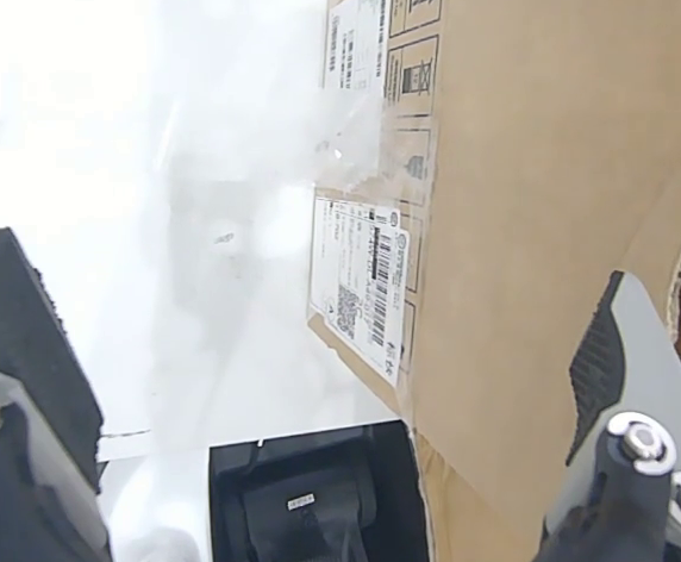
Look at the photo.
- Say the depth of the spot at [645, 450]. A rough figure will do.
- 0.08 m
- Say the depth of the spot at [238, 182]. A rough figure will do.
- 0.37 m
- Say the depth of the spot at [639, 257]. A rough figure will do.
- 0.14 m
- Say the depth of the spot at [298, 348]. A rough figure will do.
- 0.41 m
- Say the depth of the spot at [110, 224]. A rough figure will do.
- 0.34 m
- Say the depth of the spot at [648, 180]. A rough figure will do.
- 0.14 m
